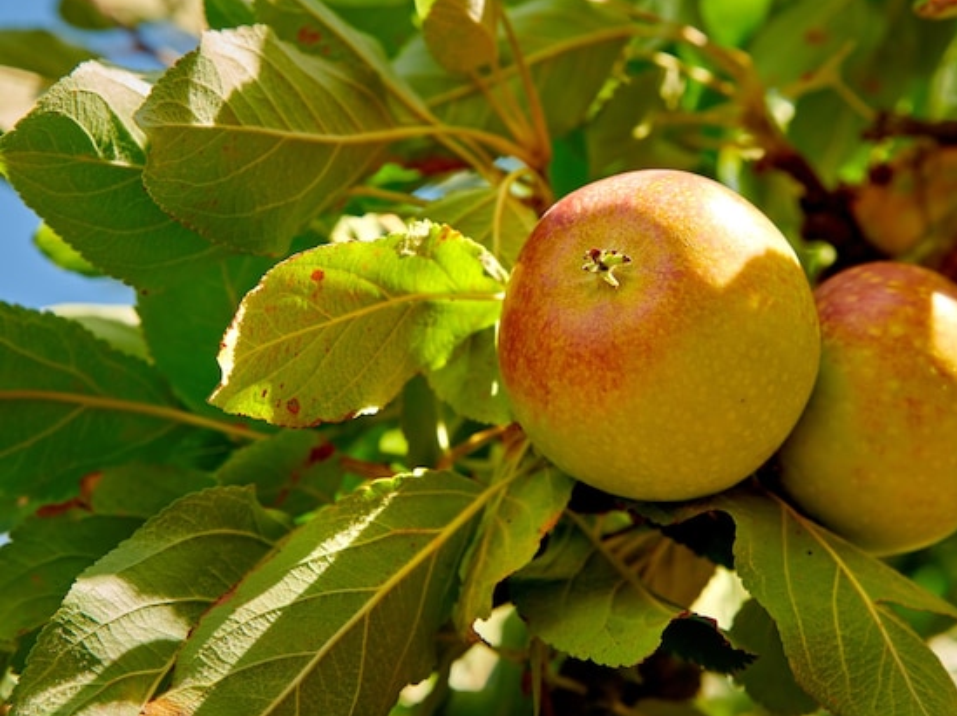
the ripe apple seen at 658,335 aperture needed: 7 cm
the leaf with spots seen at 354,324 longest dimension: 7 cm
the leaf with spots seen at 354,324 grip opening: 4 cm
